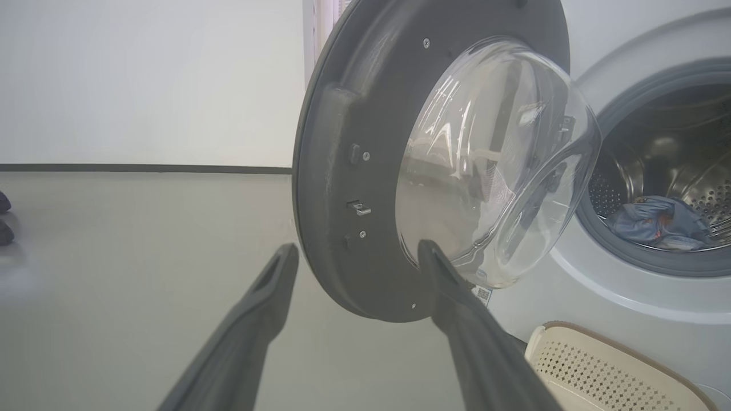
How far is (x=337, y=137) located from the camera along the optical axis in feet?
0.694

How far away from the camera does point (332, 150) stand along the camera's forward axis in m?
0.214

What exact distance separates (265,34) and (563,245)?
151.6 centimetres

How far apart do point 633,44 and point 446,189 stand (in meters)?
0.416

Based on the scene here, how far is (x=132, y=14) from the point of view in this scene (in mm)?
1204

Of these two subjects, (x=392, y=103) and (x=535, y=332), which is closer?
(x=392, y=103)

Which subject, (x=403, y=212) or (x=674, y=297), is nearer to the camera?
(x=403, y=212)

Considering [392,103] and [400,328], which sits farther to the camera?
[400,328]

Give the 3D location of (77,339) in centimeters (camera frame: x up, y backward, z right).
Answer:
(-26.5, -58.1, -64.2)

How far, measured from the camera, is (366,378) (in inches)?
22.92

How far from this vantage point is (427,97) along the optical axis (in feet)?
0.811

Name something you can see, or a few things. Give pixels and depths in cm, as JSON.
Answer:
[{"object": "door", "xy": [332, 172], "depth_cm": 21.9}, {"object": "dark baseboard", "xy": [143, 168], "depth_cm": 152.5}]

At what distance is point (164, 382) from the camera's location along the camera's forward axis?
525 millimetres

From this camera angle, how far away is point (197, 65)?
1.347 meters

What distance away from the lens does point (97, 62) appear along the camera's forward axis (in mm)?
1254

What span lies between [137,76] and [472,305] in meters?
1.867

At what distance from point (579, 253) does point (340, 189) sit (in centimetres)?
55.0

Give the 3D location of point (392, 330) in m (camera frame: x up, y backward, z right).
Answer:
(-0.276, -0.695, 0.065)
